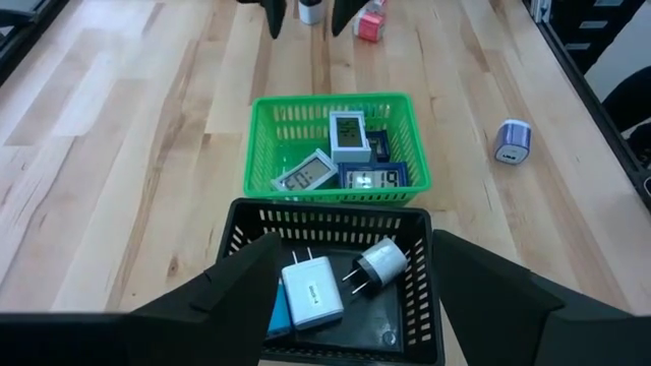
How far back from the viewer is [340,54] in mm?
442

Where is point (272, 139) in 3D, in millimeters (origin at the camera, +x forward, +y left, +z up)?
(342, 58, 48)

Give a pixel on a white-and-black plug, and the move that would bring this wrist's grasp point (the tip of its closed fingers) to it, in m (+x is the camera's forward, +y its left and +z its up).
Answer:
[378, 265], offset (0.143, -0.029, -0.042)

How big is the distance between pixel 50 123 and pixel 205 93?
178mm

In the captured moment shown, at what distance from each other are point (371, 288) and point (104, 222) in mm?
255

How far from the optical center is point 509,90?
0.404 meters

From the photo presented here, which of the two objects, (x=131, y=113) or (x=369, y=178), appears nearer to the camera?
(x=369, y=178)

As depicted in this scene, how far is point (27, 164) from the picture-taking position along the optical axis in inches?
13.56

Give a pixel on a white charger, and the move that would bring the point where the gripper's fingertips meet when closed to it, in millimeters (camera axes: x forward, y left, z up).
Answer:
(312, 293), offset (134, 22, -60)

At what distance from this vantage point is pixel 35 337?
0.036 meters

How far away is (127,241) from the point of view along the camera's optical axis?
29.8cm

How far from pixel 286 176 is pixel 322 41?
0.795ft

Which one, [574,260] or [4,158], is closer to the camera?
[574,260]

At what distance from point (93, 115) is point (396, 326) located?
402 mm

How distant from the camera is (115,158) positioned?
1.144 feet

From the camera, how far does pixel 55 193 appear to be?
1.067ft

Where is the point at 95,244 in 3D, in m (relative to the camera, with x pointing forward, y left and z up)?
(0.296, 0.212, -0.053)

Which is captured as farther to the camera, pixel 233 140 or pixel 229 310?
pixel 233 140

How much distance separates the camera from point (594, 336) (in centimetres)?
4.8
